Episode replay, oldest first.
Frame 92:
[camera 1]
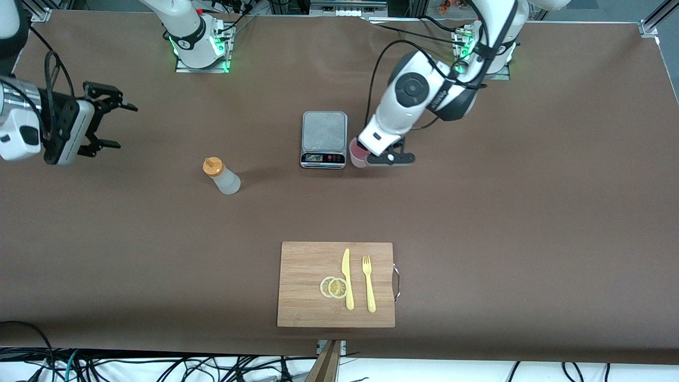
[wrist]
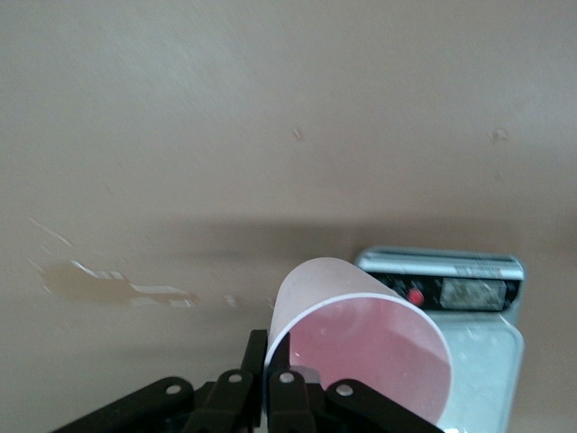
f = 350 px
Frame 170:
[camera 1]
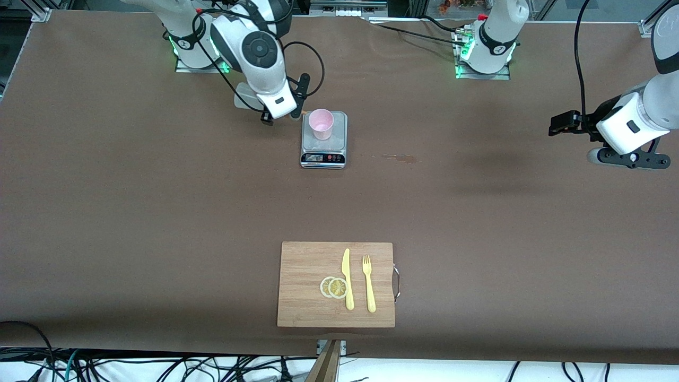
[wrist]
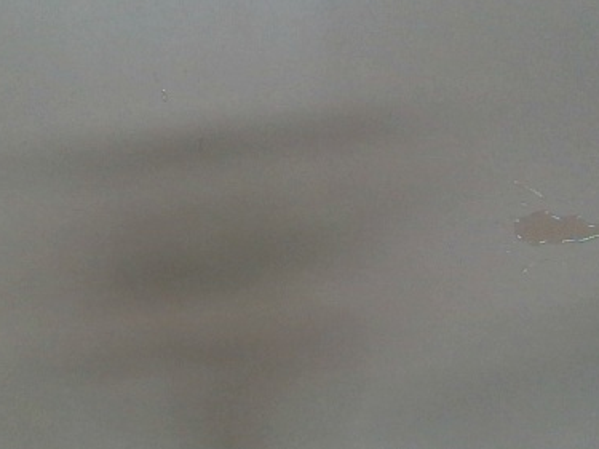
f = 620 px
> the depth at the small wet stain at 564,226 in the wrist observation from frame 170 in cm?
Around 56.4 centimeters.
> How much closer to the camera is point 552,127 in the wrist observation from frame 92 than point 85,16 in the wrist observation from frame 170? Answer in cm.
16.9 centimeters.
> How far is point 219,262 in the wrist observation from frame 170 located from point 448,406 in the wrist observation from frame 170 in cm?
Around 27.1 centimeters.
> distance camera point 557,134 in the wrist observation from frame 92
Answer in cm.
Around 28.1 centimeters.
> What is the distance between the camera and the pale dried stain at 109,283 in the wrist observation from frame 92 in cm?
Around 26.3 centimeters.
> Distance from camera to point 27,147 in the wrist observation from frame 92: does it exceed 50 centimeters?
No.
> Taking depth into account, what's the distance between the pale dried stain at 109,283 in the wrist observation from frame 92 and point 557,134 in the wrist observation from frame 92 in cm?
Around 37.3 centimeters.
